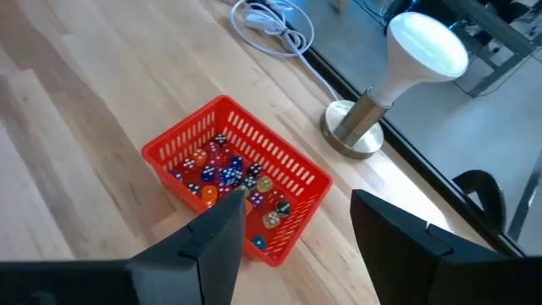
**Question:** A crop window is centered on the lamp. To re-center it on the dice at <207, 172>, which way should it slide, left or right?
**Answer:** Left.

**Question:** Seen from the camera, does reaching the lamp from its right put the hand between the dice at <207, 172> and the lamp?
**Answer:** No.

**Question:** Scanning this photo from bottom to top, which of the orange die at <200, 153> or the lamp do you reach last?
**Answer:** The lamp.

